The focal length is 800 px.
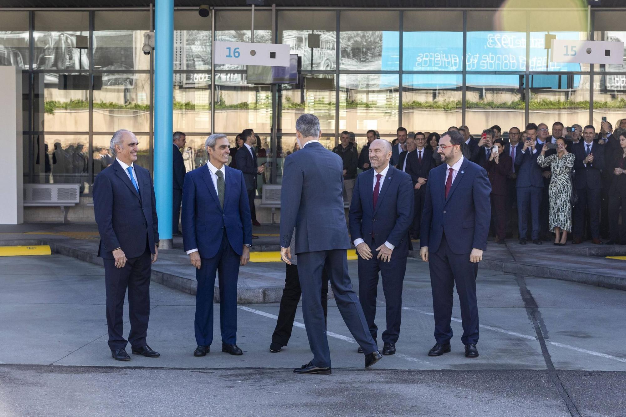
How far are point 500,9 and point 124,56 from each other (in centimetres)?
885

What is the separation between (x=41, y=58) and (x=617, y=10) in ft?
44.6

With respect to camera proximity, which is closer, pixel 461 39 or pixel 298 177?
pixel 298 177

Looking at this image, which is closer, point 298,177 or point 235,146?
point 298,177

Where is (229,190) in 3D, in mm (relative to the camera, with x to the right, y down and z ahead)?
(-704, -150, 6691)

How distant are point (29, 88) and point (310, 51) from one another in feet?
22.4

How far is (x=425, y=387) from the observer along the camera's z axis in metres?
5.49

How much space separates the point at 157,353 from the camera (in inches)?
256

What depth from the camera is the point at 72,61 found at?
19062 mm

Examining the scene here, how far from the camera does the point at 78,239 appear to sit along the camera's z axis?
47.1 feet

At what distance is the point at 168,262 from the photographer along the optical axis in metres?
11.3

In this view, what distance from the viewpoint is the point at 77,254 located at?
12.8 meters

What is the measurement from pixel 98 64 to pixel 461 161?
14237 millimetres

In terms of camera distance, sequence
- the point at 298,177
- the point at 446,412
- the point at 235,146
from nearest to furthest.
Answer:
the point at 446,412 < the point at 298,177 < the point at 235,146

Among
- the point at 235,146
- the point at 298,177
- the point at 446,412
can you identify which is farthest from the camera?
the point at 235,146

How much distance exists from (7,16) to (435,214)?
51.2 ft

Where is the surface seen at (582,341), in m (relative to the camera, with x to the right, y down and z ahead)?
(2.38, 1.17, 7.03)

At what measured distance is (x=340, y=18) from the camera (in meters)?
18.7

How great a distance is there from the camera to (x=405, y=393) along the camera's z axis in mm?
5328

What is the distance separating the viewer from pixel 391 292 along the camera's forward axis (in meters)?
6.66

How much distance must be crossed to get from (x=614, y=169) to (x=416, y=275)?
14.3 feet

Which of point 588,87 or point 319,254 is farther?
point 588,87

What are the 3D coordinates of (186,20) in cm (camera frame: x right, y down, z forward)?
(-298, -444, 1877)
